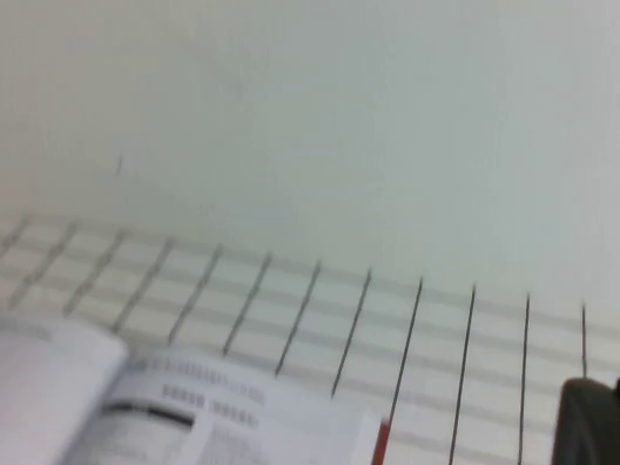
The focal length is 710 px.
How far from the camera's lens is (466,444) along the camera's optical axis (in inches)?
20.75

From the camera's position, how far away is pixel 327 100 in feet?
1.776

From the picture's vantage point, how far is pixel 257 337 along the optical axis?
60.2 cm

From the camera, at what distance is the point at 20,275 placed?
651 millimetres

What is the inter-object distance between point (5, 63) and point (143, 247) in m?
0.199

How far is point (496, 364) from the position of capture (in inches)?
23.12

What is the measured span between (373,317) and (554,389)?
0.159 m

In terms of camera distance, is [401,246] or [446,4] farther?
[401,246]

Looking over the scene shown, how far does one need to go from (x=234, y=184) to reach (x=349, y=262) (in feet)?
0.422

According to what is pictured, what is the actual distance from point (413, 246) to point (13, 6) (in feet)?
1.220

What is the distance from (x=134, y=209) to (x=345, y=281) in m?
0.207

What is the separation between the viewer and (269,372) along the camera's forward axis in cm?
57.3

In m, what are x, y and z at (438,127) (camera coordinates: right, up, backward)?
(0.097, 0.079, -0.537)

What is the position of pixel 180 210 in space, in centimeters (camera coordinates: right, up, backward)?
(-11.9, 2.0, -65.5)

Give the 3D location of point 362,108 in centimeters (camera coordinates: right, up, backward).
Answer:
(4.0, 9.4, -53.9)

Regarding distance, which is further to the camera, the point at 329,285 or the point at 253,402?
the point at 329,285

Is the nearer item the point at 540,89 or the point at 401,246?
the point at 540,89

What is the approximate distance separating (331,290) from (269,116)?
0.176 meters

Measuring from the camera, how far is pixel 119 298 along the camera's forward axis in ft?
2.077

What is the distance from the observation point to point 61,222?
701mm

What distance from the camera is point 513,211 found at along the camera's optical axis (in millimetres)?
575
